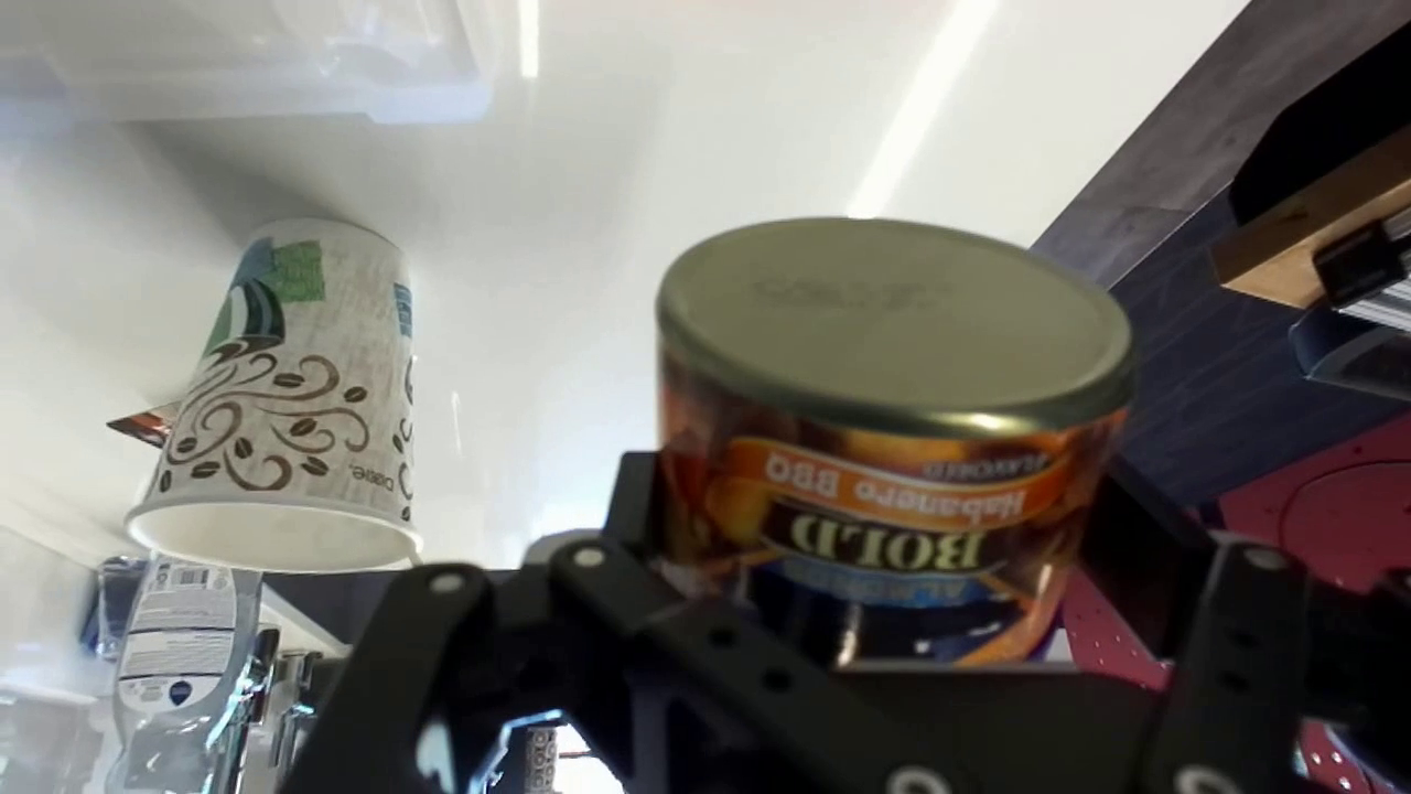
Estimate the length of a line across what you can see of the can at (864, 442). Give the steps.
Physical span ≈ 6.6 cm
Edges: (661, 442), (1112, 442)
Apparent span = 1112 - 661 = 451 px
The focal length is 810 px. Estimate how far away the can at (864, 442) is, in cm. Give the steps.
Distance = focal length · physical span / apparent span = 810 · 6.6 / 451 = 11.9 cm
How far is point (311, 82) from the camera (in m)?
0.241
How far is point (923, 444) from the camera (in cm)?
10.2
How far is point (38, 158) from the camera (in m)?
0.261
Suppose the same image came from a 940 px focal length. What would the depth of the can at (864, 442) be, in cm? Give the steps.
Distance = focal length · physical span / apparent span = 940 · 6.6 / 451 = 13.8 cm
